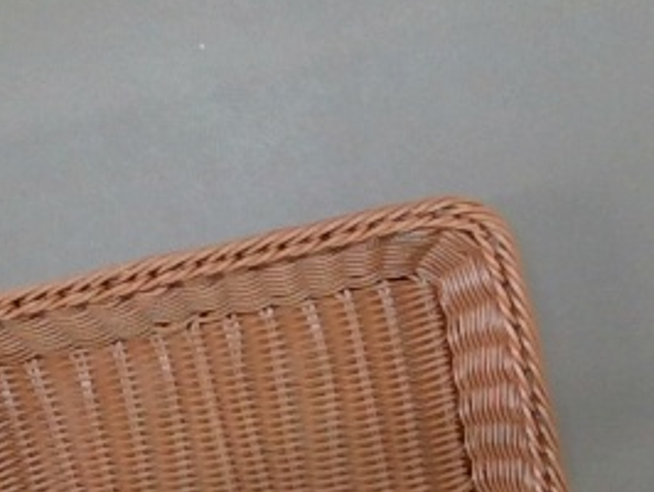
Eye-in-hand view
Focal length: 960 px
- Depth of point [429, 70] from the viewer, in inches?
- Around 21.4 in.
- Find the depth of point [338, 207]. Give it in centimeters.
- Approximately 54.0 cm.
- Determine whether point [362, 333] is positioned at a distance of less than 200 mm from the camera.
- no
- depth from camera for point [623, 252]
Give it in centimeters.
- Somewhere near 54.7 cm.
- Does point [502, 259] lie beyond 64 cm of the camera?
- no
